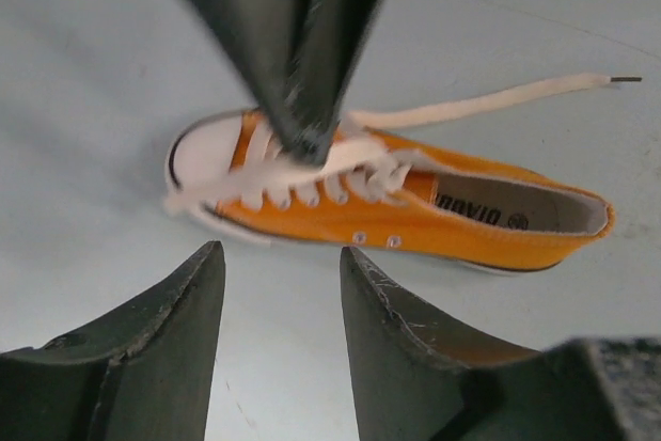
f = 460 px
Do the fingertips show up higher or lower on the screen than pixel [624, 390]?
Higher.
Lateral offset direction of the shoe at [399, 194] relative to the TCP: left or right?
Right.
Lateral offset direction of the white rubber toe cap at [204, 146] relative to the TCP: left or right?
Left.
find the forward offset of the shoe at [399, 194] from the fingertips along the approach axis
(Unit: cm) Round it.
About 7 cm.
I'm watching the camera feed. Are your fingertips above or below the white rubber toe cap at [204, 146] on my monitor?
Below.
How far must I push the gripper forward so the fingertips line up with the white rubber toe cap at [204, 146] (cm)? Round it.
About 13 cm.
